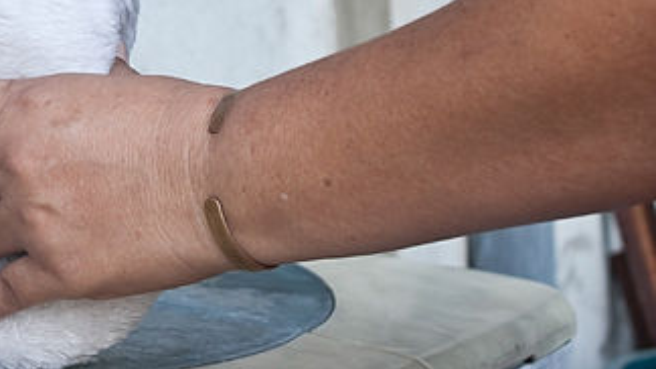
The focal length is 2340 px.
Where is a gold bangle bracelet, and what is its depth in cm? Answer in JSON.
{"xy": [217, 209], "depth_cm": 89.4}
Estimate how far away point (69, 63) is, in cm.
94.7
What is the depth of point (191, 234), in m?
0.904
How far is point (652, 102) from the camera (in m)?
0.800
